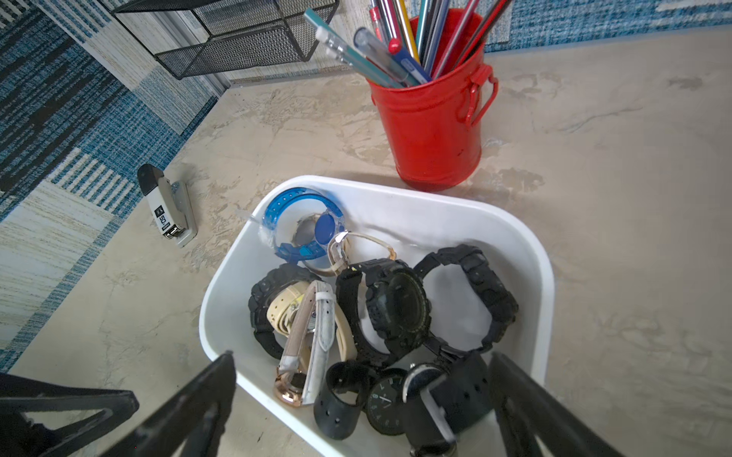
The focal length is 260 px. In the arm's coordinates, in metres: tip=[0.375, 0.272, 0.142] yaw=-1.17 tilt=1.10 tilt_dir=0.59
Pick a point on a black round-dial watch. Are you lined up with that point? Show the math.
Black round-dial watch: at (386, 399)
Where the gripper would land if it went straight down: (403, 388)
Gap right in the picture ≈ -0.017 m
Gap up in the picture ≈ -0.005 m
Picture right, in the arm's axes = (cos(yaw), sin(yaw)) = (cos(-1.17), sin(-1.17)) = (0.390, -0.921)
Picture up, in the arm's axes = (-sin(yaw), cos(yaw)) = (0.921, 0.390)
Move = gap right × picture right + gap up × picture up = -0.017 × (0.390, -0.921) + (-0.005) × (0.921, 0.390) = (-0.011, 0.014) m
Goal = tip + move = (0.375, 0.272) + (-0.011, 0.014) = (0.364, 0.286) m
Length of the move = √((-0.011)² + 0.014²) = 0.018 m
Lined up (within 0.02 m)? 0.018 < 0.02, so yes
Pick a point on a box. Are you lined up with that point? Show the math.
Box: at (530, 253)
Where the gripper would land if it went straight down: (403, 388)
Gap right in the picture ≈ 0.085 m
Gap up in the picture ≈ 0.064 m
Picture right, in the arm's axes = (cos(yaw), sin(yaw)) = (cos(-1.17), sin(-1.17)) = (0.390, -0.921)
Picture up, in the arm's axes = (-sin(yaw), cos(yaw)) = (0.921, 0.390)
Move = gap right × picture right + gap up × picture up = 0.085 × (0.390, -0.921) + 0.064 × (0.921, 0.390) = (0.092, -0.053) m
Goal = tip + move = (0.375, 0.272) + (0.092, -0.053) = (0.467, 0.219) m
Length of the move = √(0.092² + (-0.053)²) = 0.106 m
Lined up (within 0.02 m)? 0.106 ≥ 0.02, so no
